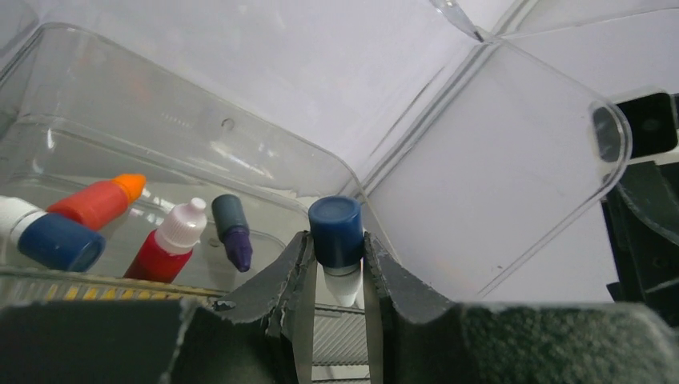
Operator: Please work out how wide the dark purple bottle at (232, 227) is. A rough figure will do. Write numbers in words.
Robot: Twenty millimetres
